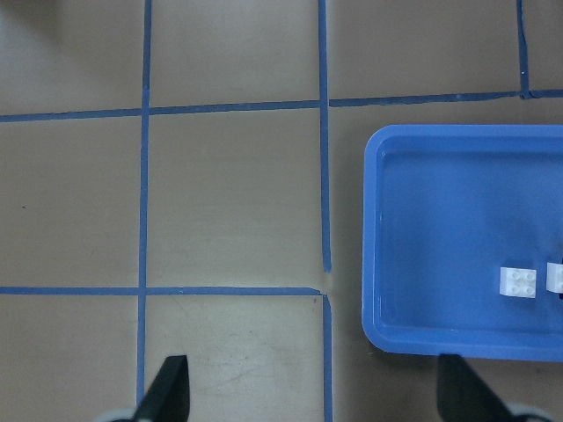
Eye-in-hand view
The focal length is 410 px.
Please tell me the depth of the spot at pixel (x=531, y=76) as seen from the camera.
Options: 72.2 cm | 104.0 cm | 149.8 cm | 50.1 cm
50.1 cm

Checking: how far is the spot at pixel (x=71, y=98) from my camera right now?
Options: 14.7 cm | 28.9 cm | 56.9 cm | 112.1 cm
56.9 cm

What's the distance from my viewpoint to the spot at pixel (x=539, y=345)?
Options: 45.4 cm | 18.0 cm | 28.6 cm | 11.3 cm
45.4 cm

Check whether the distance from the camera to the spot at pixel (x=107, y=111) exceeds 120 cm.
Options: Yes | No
No

